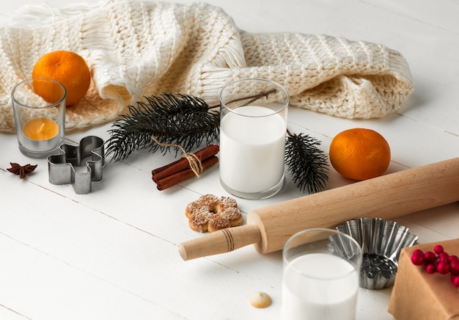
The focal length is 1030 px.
From where this photo was taken, how far away is the metal cookie cutter at (74, 160)?
a) 1125 mm b) 2013 mm

a)

What's the distance between the cinnamon stick at (183, 163) and the metal baking mold at (378, 249)?
a) 235 mm b) 492 mm

a)

Next, the distance between the cinnamon stick bundle at (183, 168) and the metal cookie cutter at (74, 160).
a) 63 mm b) 121 mm c) 32 mm

b)

How much distance separates the camera from point (26, 217)?
a) 1051 mm b) 483 mm

a)

Is the metal baking mold at (378, 249) less than 1600 mm out from the lens?
a) Yes b) No

a)

